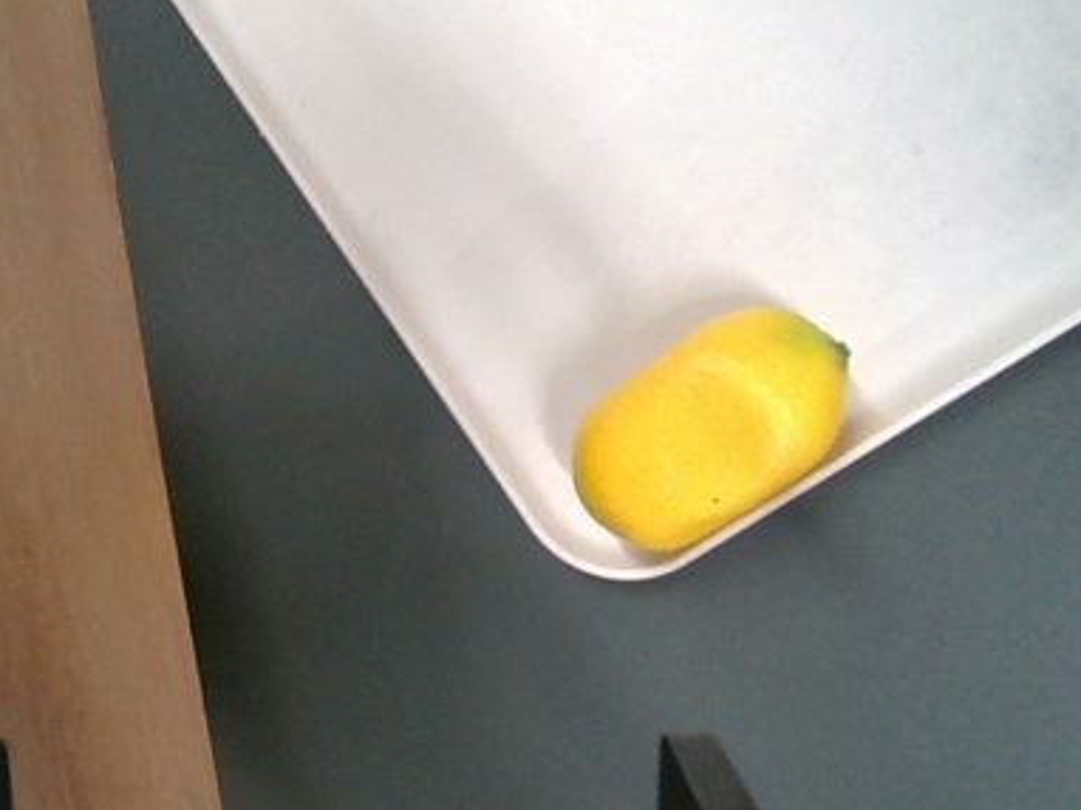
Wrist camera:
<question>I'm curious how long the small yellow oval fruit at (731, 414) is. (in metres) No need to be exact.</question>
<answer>0.08 m</answer>
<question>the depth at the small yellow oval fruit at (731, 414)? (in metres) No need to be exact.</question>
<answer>0.29 m</answer>
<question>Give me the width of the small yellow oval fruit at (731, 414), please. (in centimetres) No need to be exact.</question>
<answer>5 cm</answer>
